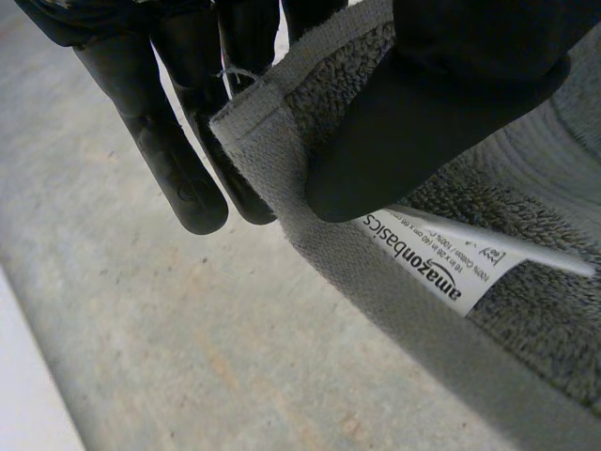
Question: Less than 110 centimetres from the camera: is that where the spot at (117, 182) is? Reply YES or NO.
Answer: YES

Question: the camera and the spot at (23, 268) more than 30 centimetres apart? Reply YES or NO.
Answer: YES

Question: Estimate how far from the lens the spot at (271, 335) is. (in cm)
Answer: The spot at (271, 335) lies at roughly 54.8 centimetres from the camera.

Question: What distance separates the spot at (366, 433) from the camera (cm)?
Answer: The estimated depth of the spot at (366, 433) from the camera is 48.7 centimetres.

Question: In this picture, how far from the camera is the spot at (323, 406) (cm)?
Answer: The camera sees the spot at (323, 406) at a depth of 50.5 centimetres.

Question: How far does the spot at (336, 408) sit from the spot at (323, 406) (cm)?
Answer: In the real scene, the spot at (323, 406) and the spot at (336, 408) are separated by 1.8 centimetres, point to point.

